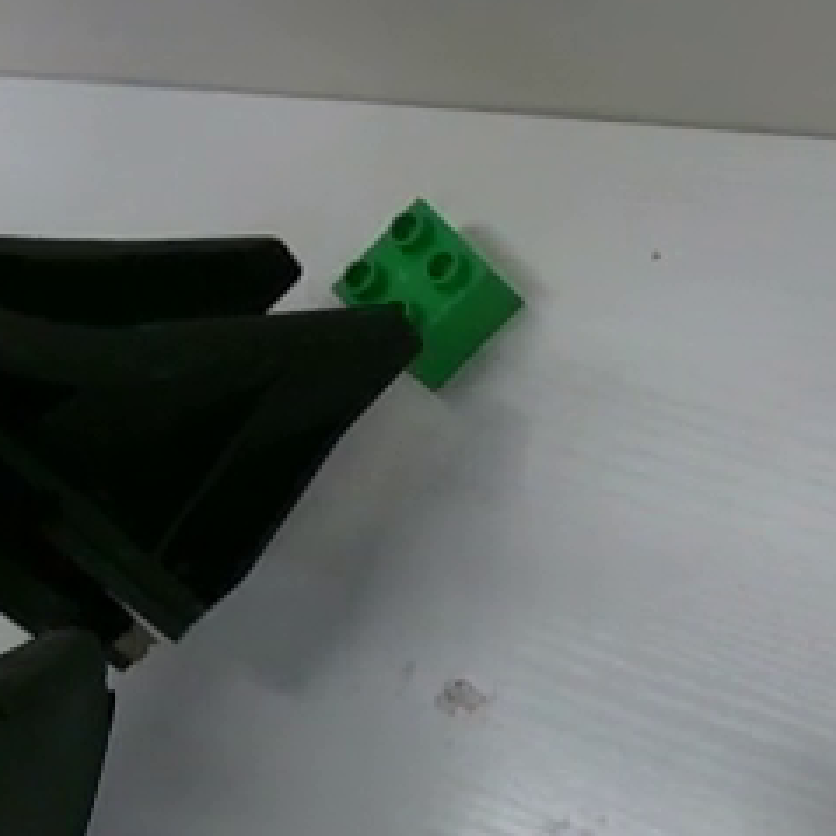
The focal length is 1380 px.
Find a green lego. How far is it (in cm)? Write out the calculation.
Location: (424, 271)
Opposite edges: (374, 241), (480, 347)
Size in the image = sqrt((480 - 374)^2 + (347 - 241)^2) = 150 px
True size ≈ 3.8 cm
Depth = focal length * true size / size in the image = 1380 * 3.8 / 150 = 35.0 cm
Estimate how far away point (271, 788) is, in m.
0.324
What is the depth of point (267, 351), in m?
0.286
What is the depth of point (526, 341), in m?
0.333
